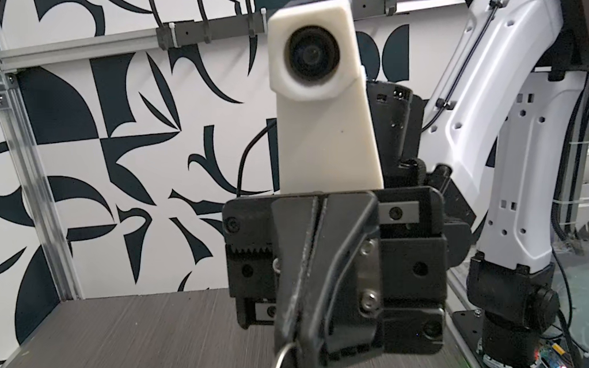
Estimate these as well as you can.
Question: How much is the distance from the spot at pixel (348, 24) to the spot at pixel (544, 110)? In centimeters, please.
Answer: 32.9 centimeters

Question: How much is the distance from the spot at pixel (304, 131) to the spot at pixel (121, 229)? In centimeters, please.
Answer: 72.8 centimeters

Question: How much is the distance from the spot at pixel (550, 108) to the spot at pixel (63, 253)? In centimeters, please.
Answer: 86.7 centimeters

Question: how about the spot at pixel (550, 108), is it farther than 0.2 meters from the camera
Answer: yes

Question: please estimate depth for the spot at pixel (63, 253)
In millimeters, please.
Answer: 790 millimeters

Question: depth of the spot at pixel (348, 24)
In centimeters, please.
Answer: 15.1 centimeters

